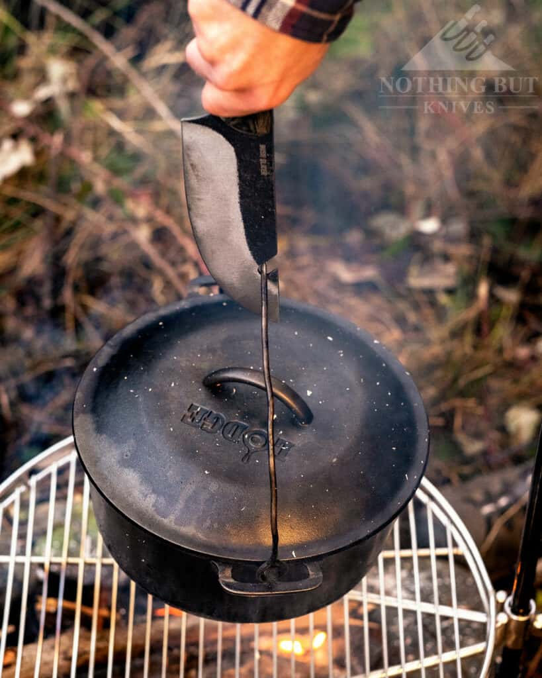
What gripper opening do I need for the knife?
0.06 metres
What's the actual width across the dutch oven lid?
0.28 metres
